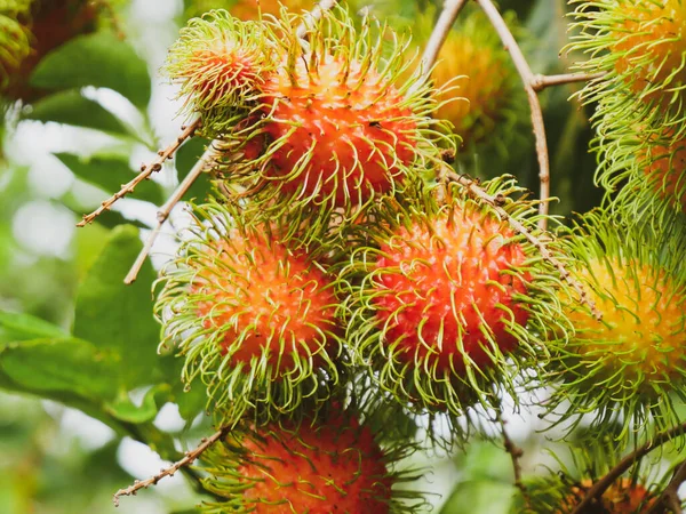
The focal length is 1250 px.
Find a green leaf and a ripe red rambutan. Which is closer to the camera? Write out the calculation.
Green leaf: at (120, 307), depth ≈ 36.8 cm
Ripe red rambutan: at (250, 314), depth ≈ 31.9 cm
Comparison: 31.9 < 36.8
Closer: ripe red rambutan
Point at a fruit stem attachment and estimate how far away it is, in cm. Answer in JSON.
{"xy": [523, 232], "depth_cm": 30.7}
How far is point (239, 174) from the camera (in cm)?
31.9
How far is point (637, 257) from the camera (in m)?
0.334
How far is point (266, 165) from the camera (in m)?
0.313
